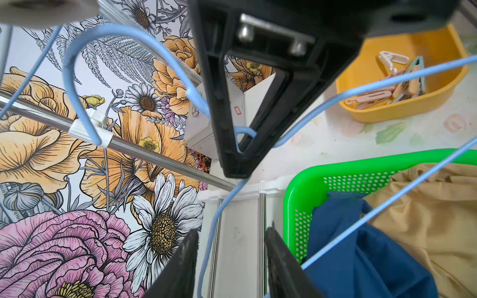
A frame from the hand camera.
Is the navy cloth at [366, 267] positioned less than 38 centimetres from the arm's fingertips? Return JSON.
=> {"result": true}
